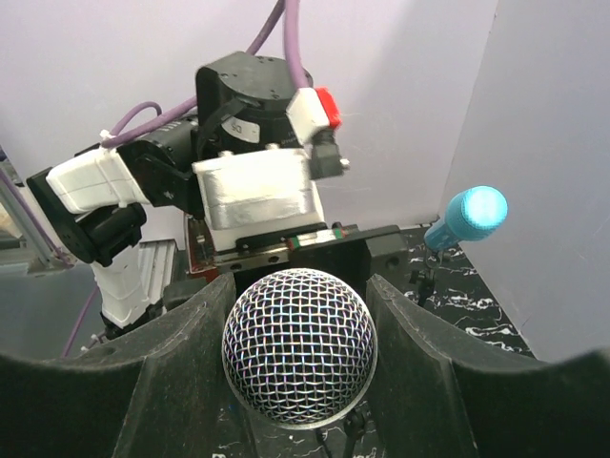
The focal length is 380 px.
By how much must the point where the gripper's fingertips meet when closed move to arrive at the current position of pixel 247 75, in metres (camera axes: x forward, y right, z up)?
(0.070, -0.033, 0.112)

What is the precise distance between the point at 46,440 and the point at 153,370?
2.2 centimetres

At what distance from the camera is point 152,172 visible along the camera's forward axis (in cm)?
28.1

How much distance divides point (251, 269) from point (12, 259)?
1028mm

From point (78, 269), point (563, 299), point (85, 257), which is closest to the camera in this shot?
point (85, 257)

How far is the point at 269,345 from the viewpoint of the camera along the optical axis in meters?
0.107

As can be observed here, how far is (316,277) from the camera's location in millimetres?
122

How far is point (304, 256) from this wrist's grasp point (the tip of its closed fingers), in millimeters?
49

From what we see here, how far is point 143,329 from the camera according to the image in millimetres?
89

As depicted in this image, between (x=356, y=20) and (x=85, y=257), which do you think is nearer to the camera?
(x=85, y=257)

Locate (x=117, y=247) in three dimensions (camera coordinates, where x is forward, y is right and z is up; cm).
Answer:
(49.5, -25.0, -2.0)

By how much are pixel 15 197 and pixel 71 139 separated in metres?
0.202

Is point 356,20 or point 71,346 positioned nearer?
point 356,20

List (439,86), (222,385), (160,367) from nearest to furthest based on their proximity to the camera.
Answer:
(160,367) → (222,385) → (439,86)

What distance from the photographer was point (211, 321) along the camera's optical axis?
10.6cm

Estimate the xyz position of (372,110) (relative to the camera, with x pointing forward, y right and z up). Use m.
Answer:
(0.838, 0.150, 0.275)

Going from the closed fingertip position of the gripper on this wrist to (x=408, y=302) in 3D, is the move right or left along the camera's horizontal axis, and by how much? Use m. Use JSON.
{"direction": "right", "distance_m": 0.032}

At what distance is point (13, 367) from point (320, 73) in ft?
2.634

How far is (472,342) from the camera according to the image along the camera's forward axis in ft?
0.269

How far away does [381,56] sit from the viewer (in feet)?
2.504

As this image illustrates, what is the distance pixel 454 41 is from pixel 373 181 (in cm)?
36.0

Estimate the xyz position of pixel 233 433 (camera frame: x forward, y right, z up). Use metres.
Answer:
(0.638, -0.125, -0.345)

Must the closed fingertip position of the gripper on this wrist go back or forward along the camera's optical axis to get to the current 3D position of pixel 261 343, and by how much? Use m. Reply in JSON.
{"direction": "back", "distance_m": 0.041}

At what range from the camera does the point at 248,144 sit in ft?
0.739

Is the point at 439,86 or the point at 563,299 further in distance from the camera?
the point at 439,86

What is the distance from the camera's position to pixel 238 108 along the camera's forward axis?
8.37 inches

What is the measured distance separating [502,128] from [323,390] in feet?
2.720
